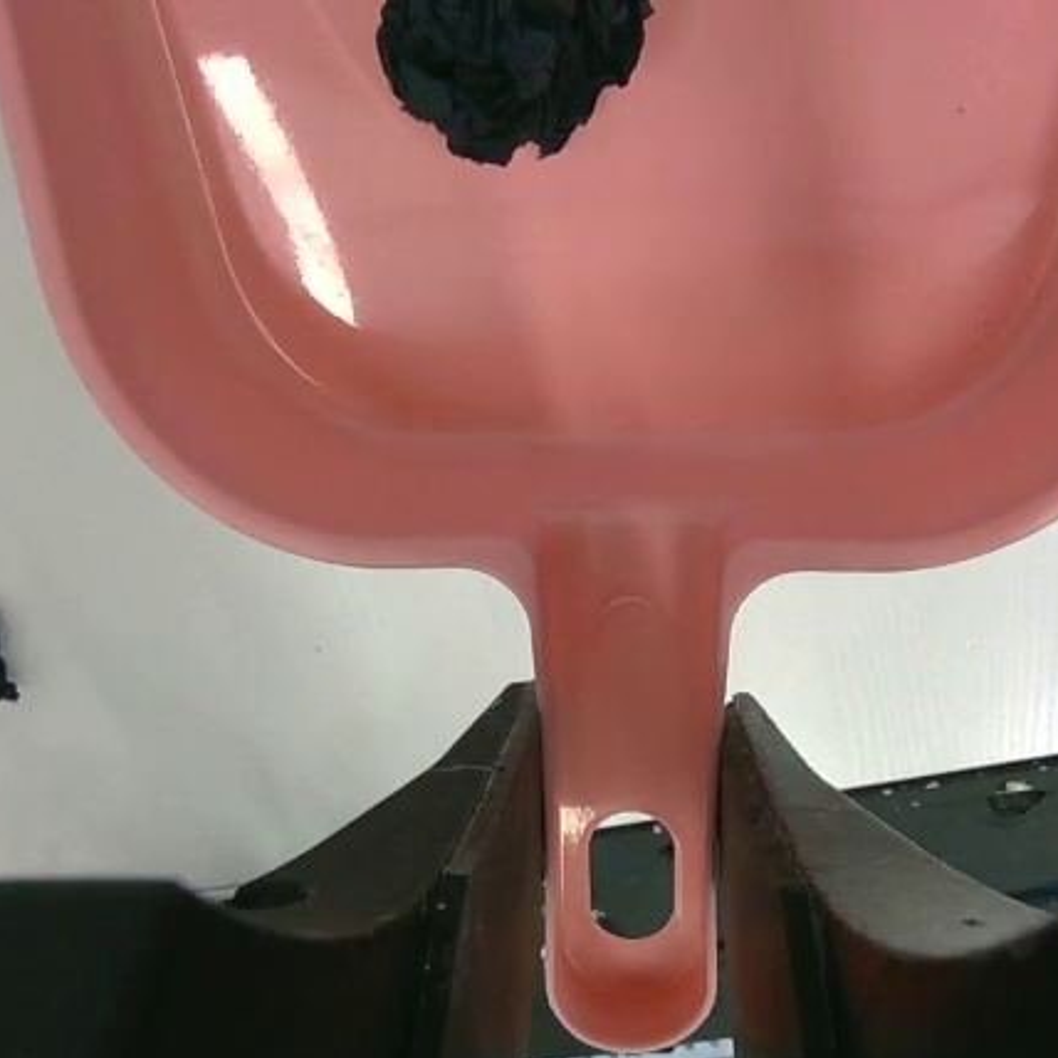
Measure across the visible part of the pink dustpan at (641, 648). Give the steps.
True size ≈ 13.7 cm
Endpoints: (641, 65), (641, 1046)
Size in the image = 1046 − 65 = 981 px
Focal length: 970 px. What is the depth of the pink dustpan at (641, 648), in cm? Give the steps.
Distance = focal length × true size / size in the image = 970 × 13.7 / 981 = 13.5 cm
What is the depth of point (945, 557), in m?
0.12
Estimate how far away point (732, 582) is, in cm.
12.5
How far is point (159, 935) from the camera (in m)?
0.04
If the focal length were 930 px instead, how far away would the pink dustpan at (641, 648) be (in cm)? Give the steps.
Distance = focal length × true size / size in the image = 930 × 13.7 / 981 = 13.0 cm
